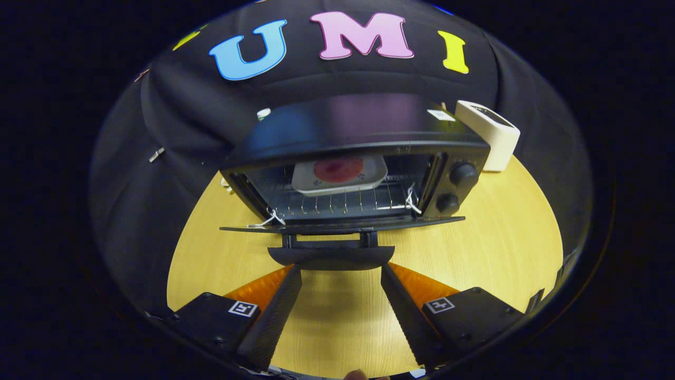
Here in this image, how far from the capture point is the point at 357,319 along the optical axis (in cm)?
18.5

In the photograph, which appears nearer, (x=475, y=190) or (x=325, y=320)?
(x=325, y=320)

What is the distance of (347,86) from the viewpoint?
54.6 centimetres

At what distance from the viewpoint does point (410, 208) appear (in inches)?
9.09

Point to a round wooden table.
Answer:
(501,247)

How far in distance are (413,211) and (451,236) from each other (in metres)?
0.104

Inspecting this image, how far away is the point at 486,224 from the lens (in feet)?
0.801

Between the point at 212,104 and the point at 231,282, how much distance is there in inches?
30.12

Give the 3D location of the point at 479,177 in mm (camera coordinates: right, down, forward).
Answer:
(340, -55, 327)

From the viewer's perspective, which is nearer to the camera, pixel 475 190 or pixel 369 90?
pixel 475 190

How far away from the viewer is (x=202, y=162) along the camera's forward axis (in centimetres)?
65.7

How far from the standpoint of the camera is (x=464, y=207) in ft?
0.926

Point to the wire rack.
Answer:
(337, 203)

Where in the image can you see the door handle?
(331, 257)

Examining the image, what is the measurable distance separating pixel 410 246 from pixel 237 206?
1.311 feet

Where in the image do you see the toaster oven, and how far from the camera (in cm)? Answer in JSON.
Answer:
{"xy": [359, 174], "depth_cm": 27.8}

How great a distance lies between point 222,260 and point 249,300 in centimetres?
28.0

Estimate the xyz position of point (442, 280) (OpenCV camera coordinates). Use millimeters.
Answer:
(152, 145, 200)

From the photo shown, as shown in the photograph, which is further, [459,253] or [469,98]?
[469,98]

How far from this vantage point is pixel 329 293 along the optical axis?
0.221 m

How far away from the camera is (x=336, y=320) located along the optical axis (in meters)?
0.187
